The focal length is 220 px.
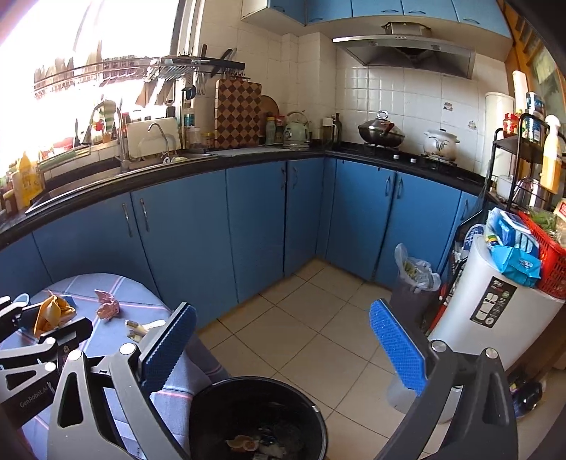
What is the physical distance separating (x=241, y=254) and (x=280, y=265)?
33.1 cm

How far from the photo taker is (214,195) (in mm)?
787

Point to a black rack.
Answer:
(520, 170)

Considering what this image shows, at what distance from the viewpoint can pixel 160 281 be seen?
714mm

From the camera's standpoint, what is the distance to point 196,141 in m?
1.07

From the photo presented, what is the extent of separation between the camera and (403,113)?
48.06 inches

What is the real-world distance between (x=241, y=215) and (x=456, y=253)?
3.157ft

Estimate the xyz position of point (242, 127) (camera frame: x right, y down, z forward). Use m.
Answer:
(-0.241, -0.680, 1.167)

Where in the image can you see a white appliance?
(491, 311)

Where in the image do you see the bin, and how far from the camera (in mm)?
(258, 417), 369 mm

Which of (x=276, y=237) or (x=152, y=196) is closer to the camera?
(x=152, y=196)

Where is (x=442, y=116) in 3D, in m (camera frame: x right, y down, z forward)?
(1.120, -0.868, 1.033)

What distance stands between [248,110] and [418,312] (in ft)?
4.87

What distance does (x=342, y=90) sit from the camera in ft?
4.78

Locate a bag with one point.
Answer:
(414, 283)

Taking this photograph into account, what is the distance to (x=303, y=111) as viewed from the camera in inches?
58.77

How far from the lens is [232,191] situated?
84.4 cm

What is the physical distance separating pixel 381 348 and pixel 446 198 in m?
0.82

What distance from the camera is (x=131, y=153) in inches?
31.72

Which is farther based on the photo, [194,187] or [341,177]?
[341,177]

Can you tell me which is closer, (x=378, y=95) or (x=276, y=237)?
(x=276, y=237)
